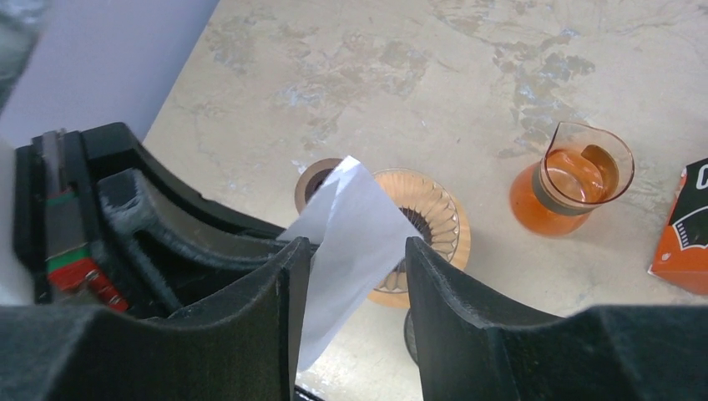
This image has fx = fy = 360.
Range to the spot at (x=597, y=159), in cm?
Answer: ~33.7 centimetres.
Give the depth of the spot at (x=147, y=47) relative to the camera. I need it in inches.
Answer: ~22.6 inches.
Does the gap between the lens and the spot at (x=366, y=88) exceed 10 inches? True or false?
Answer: True.
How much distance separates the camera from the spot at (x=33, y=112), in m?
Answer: ~0.470 metres.
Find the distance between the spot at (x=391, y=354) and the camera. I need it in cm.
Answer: ~43.5 centimetres.
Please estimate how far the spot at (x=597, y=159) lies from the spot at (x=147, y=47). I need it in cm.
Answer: ~64.8 centimetres.
